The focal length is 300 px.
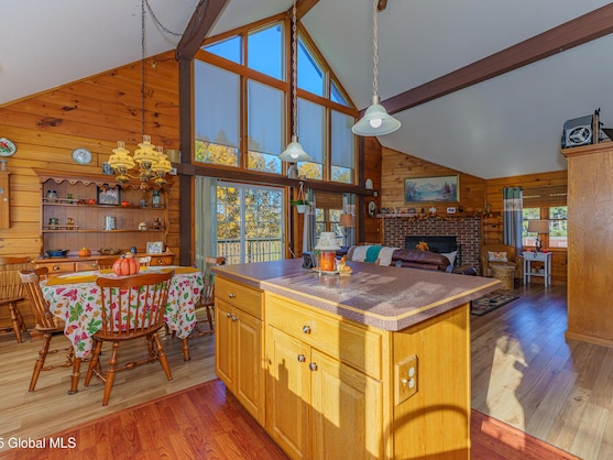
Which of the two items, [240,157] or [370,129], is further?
[240,157]

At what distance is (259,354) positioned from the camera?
1.67 meters

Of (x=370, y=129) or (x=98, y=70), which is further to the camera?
(x=98, y=70)

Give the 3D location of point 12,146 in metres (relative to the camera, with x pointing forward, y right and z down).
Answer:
(3.61, -3.43, -0.97)

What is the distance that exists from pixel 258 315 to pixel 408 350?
886 mm

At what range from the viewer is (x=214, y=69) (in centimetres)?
516

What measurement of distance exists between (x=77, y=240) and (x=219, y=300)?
2980mm

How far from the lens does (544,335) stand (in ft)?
10.6

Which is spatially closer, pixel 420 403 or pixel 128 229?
pixel 420 403

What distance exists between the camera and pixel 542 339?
3099 millimetres

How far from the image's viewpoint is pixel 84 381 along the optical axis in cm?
244

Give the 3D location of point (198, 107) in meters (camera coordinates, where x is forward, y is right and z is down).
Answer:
(4.98, -1.77, -2.02)

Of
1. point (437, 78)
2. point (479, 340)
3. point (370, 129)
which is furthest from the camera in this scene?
point (437, 78)

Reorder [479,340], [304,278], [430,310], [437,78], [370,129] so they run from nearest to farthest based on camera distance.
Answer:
[430,310] → [304,278] → [370,129] → [479,340] → [437,78]

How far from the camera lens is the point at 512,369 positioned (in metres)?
2.48

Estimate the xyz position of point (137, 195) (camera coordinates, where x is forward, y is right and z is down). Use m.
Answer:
(4.33, -2.40, -0.49)

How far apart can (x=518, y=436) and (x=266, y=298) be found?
166 centimetres

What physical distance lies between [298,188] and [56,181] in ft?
12.5

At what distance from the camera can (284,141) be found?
20.0 ft

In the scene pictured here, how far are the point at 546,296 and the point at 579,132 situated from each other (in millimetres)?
3152

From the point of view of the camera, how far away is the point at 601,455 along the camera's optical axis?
1.52 metres

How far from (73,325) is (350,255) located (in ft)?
13.0

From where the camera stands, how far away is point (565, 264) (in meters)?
5.86
